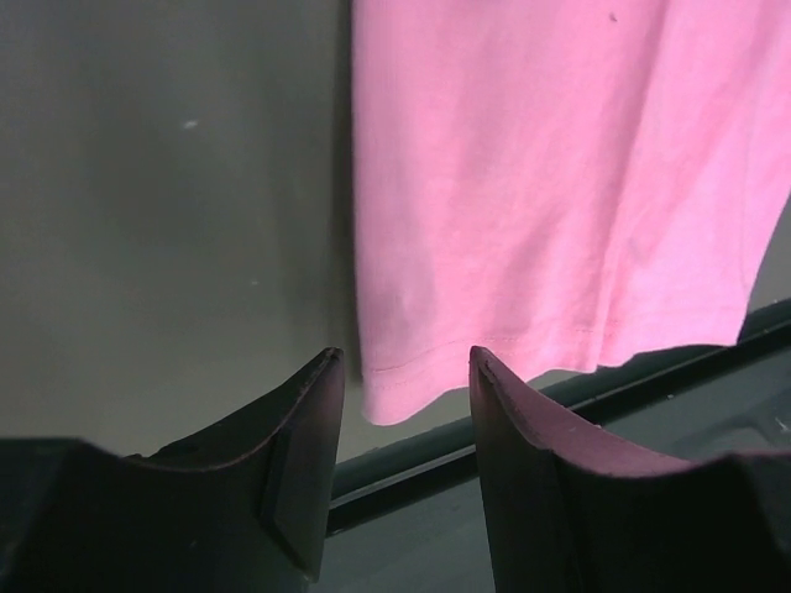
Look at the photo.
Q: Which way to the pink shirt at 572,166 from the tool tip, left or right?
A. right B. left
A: A
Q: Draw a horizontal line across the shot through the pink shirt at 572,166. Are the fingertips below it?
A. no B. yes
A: B
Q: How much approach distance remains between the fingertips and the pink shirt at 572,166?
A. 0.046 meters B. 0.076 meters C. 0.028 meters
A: B
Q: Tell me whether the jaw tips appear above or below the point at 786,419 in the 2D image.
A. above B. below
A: A
